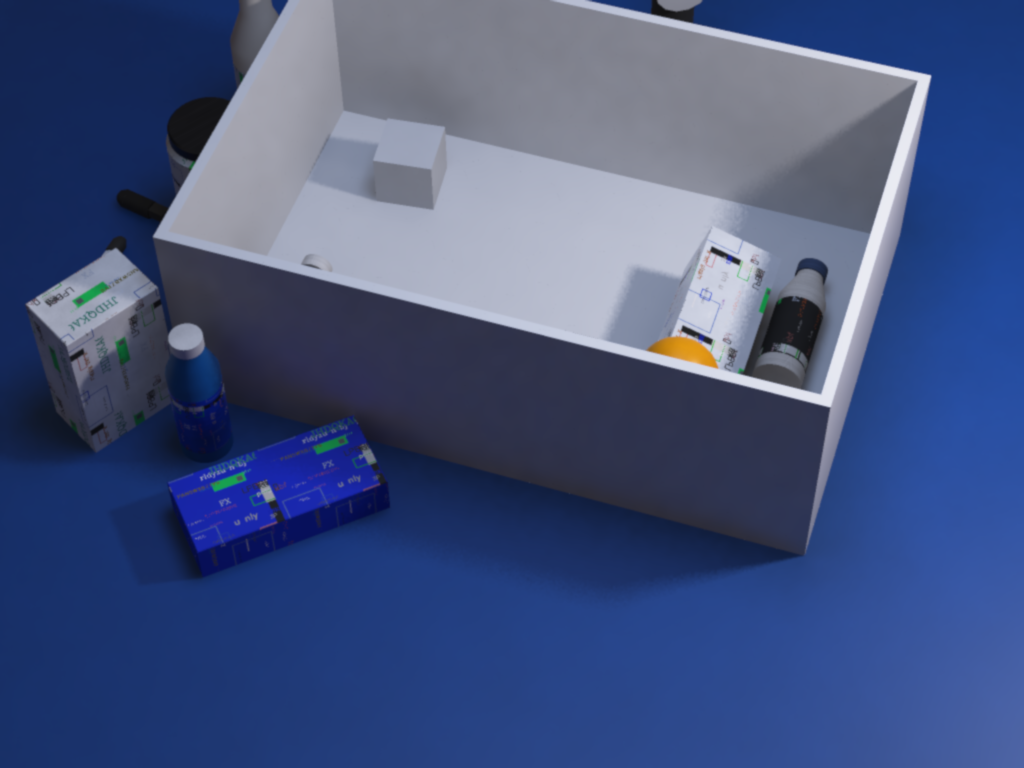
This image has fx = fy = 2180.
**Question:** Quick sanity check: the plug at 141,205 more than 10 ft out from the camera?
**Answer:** no

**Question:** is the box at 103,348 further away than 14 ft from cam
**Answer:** no

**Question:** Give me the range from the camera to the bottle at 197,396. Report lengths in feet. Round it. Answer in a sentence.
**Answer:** Its depth is about 6 ft.

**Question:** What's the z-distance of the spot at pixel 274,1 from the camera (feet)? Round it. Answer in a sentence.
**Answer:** I'd say 8 ft.

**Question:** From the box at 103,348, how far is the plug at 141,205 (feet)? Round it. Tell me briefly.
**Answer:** About 1 ft, straight-line.

